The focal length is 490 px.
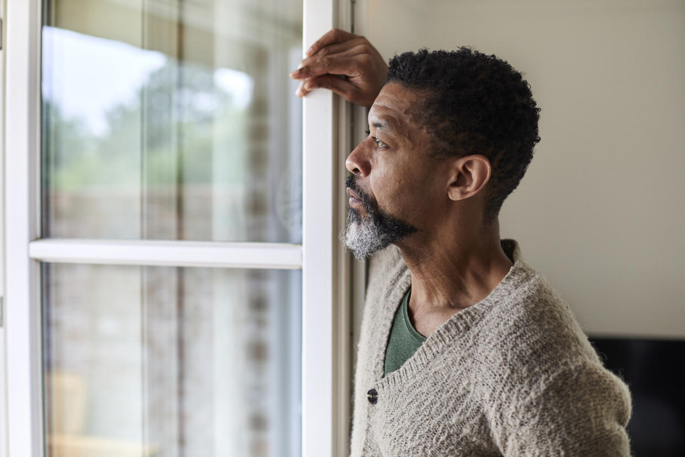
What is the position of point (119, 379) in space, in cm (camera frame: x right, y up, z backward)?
(-57, -39, -126)

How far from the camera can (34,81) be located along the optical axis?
4.05 feet

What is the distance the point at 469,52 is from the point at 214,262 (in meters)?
0.70

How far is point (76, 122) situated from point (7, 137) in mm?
163

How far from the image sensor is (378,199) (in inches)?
34.1

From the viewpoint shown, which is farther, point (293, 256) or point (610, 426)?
point (293, 256)

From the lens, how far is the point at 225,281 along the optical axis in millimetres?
1173

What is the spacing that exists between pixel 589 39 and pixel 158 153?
1.06m

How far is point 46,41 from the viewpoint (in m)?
1.25

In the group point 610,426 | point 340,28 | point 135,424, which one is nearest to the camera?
point 610,426

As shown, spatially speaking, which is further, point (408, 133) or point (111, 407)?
point (111, 407)

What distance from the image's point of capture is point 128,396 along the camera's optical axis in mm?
1259

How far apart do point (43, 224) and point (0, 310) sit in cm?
24

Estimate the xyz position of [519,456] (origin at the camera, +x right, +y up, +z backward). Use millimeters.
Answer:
(247, -318, -684)

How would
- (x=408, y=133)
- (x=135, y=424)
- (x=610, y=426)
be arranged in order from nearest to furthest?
(x=610, y=426) → (x=408, y=133) → (x=135, y=424)

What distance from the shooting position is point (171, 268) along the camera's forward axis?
3.94 feet

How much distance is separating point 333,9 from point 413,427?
0.83 metres

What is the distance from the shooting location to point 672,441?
1.21m

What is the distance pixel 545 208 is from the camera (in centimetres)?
119

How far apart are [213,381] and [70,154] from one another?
2.26 feet

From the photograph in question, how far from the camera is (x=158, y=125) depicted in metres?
1.20

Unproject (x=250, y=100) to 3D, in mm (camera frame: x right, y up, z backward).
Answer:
(-215, 300, -1146)

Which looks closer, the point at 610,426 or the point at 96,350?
the point at 610,426
